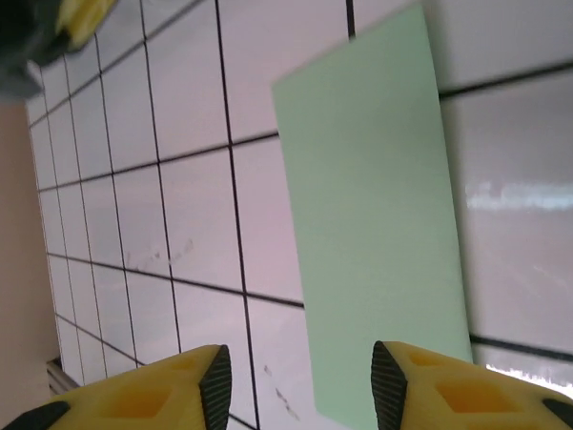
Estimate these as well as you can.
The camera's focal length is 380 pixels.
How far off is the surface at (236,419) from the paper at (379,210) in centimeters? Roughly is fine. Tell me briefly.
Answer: My estimate is 20 cm.
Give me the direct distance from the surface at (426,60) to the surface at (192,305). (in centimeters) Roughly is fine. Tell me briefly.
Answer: roughly 25 cm
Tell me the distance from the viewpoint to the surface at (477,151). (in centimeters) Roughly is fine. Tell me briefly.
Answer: Roughly 14 cm from the viewpoint.
